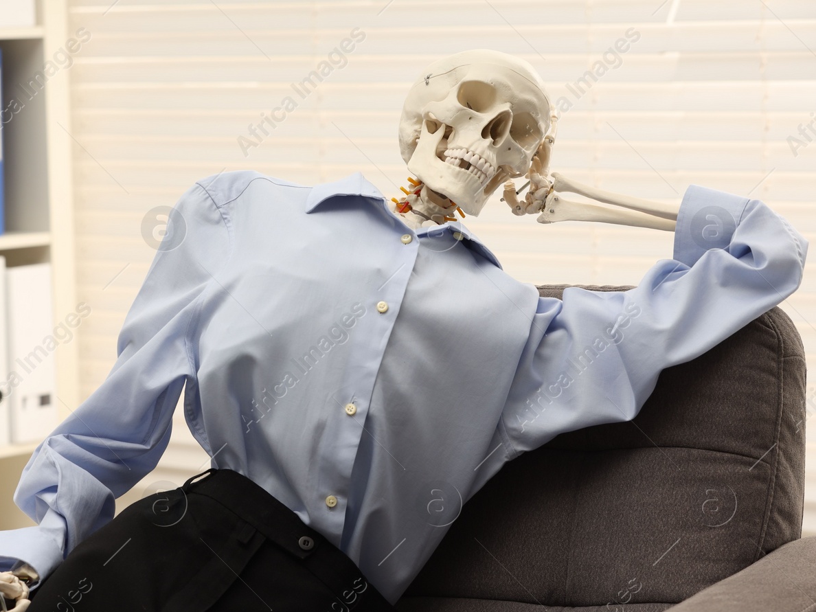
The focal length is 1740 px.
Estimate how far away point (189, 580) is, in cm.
201.5
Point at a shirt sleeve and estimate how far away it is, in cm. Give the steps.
Position in the image: (114, 406)
Edges: (12, 568), (222, 219)
Span in pixels = sqrt((222 - 12)^2 + (568 - 219)^2) = 407 px
Real span ≈ 49.8 cm
Depth = focal length * real span / span in pixels = 1740 * 49.8 / 407 = 212.9 cm
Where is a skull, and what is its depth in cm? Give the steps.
Position in the image: (473, 124)
Edges: (427, 186), (521, 60)
Span in pixels = sqrt((521 - 427)^2 + (186 - 60)^2) = 157 px
Real span ≈ 19.4 cm
Depth = focal length * real span / span in pixels = 1740 * 19.4 / 157 = 215.0 cm
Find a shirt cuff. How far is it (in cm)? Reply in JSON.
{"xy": [5, 551], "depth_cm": 199.7}
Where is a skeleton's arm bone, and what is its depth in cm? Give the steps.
Position in the image: (599, 214)
Edges: (543, 209), (674, 223)
Span in pixels = sqrt((674 - 543)^2 + (223 - 209)^2) = 132 px
Real span ≈ 16.7 cm
Depth = focal length * real span / span in pixels = 1740 * 16.7 / 132 = 220.1 cm
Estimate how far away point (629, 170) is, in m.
2.808
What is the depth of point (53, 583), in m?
1.976
